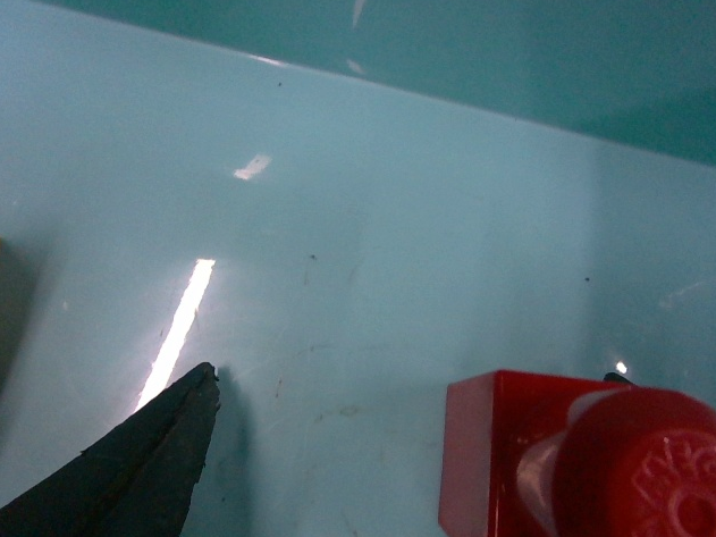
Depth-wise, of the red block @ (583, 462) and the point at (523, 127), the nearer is the red block @ (583, 462).
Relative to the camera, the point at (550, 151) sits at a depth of 4.9 inches.
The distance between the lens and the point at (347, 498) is 3.8 inches.
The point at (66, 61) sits 5.1 inches from the camera.
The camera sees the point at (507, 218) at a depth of 4.7 inches.
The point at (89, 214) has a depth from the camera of 4.6 inches.
